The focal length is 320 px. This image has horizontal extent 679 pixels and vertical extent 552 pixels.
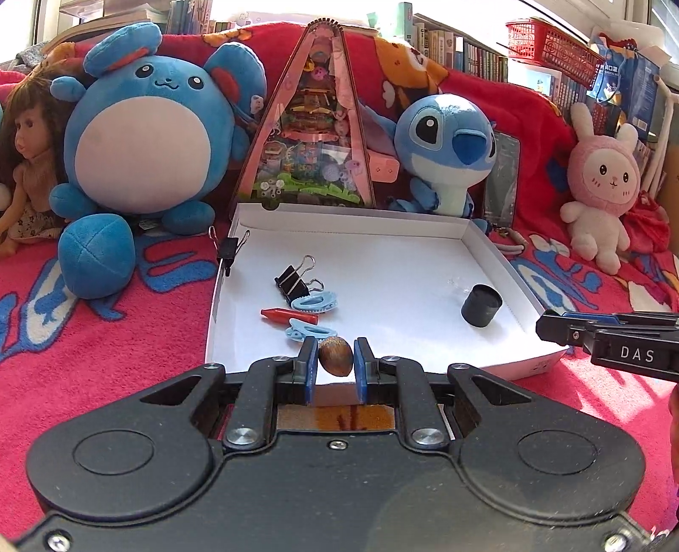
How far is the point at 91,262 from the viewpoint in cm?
20.1

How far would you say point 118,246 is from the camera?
0.224 metres

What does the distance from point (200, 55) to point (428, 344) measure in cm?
39.0

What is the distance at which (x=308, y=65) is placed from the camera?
0.893ft

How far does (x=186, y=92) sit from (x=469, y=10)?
601 millimetres

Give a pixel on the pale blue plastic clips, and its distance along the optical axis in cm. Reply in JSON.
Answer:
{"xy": [315, 302], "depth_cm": 26.2}

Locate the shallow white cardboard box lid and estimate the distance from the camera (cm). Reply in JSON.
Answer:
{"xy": [382, 242], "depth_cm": 37.2}

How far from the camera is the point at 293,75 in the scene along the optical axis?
273 mm

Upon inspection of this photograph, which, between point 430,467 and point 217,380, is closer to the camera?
point 430,467

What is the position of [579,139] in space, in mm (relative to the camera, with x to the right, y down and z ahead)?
(471, -248, 443)

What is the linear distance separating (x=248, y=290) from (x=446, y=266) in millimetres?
222

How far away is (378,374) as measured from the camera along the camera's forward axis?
10.2 cm

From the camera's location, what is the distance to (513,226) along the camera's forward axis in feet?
1.618

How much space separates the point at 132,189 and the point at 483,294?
0.356 meters

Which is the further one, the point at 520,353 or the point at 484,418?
the point at 520,353

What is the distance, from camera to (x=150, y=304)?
23.5cm

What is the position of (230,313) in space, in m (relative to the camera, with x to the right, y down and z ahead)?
(-0.085, 0.037, 0.242)

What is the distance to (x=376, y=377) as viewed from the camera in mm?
100

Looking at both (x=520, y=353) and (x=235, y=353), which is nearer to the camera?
(x=235, y=353)
